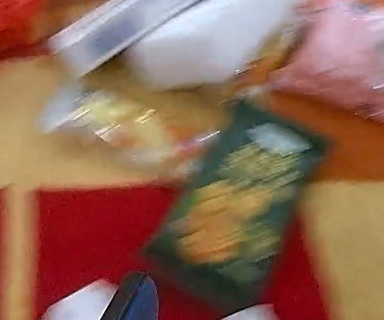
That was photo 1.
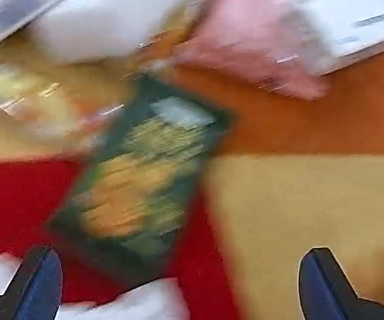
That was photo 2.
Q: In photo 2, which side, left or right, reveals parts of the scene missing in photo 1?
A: Right.
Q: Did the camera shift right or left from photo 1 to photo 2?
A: Right.
